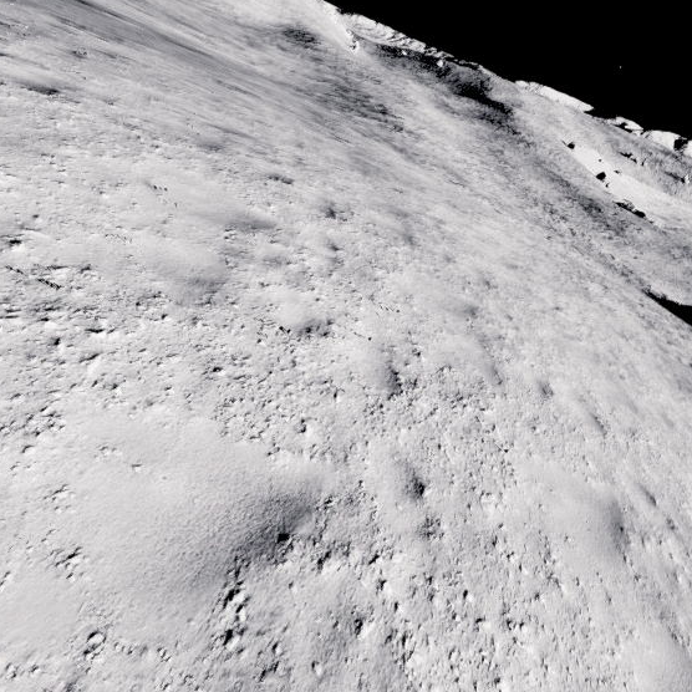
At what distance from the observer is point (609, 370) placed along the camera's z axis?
8.93m

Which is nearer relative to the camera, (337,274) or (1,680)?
(1,680)

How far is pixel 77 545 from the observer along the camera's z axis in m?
2.10

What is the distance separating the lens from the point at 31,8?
8966mm

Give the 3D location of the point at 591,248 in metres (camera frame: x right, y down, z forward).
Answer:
(24.16, -9.52, 38.32)

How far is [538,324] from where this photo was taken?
892 cm

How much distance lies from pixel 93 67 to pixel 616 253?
4934cm

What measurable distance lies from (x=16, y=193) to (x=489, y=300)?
7654 mm

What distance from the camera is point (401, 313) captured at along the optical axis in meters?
5.96

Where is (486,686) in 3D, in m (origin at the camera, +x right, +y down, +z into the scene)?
(0.92, 2.23, 2.46)

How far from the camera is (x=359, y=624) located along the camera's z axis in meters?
2.41

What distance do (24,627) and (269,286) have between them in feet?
11.5

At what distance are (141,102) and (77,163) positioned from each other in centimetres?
327

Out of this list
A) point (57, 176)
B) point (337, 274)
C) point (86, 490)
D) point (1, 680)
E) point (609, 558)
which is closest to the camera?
point (1, 680)

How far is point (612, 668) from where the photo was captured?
2.98m

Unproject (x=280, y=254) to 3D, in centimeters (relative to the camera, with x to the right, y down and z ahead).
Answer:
(-84, -119, 535)

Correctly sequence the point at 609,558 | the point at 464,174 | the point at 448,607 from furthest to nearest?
1. the point at 464,174
2. the point at 609,558
3. the point at 448,607

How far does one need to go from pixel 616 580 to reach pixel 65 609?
15.0ft

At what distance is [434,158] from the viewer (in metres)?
32.6

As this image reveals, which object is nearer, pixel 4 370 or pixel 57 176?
pixel 4 370

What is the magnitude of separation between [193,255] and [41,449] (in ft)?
8.39

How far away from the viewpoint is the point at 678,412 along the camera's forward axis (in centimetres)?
905

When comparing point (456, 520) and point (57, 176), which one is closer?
point (456, 520)
